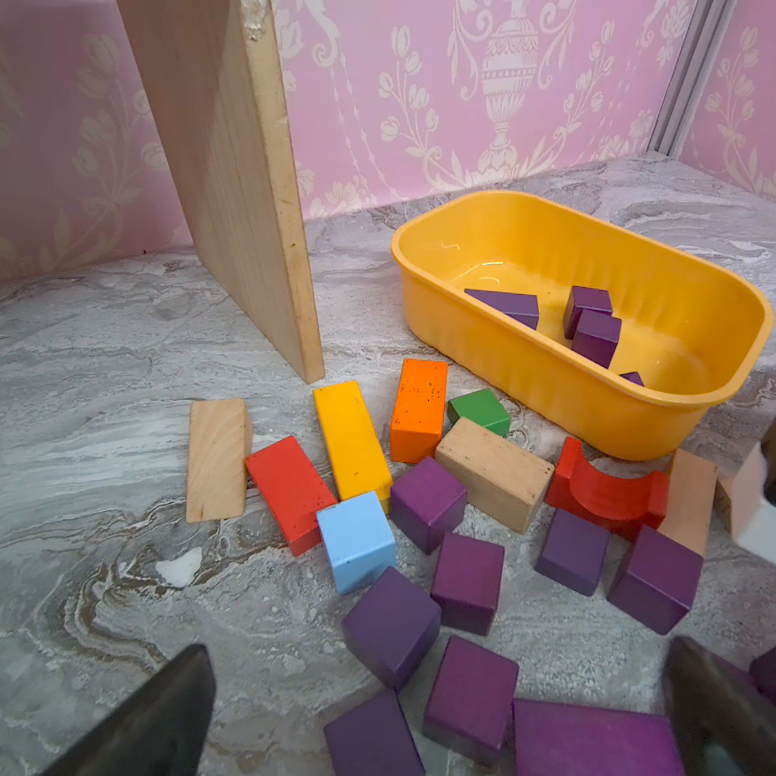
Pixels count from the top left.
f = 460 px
[request] What is the separation between the fingertips and the green cube near [479, 406]? In m, please.
[reply] Around 0.206 m
[request] Is the gap between the fingertips and the yellow block near [361, 472] smaller than 0.08 m? (Y/N)
[reply] N
[request] Relative to the gripper, how far over to the left or right is the light-blue cube near [352, 523]? In m, please.
[reply] 0.042 m left
[request] how far forward must the claw go to be level with the light-blue cube near [352, 523]
In m, please.
[reply] Around 0.107 m
